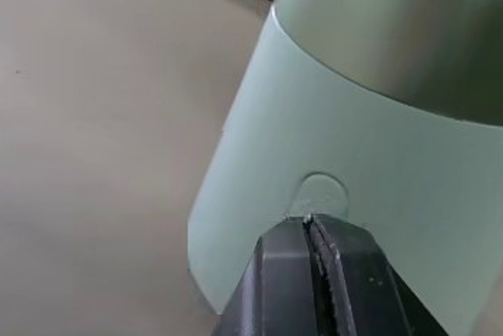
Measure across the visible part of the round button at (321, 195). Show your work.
True span: about 1.0 cm
Endpoints: (295, 194), (346, 197)
Span in pixels = sqrt((346 - 295)^2 + (197 - 194)^2) = 51 px
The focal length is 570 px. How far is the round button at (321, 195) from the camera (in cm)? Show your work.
Depth = focal length * true span / span in pixels = 570 * 1.0 / 51 = 11.2 cm
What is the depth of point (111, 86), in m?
0.189
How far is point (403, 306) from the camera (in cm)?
6.9
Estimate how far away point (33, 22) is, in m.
0.209
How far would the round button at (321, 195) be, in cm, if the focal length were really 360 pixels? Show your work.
Depth = focal length * true span / span in pixels = 360 * 1.0 / 51 = 7.1 cm
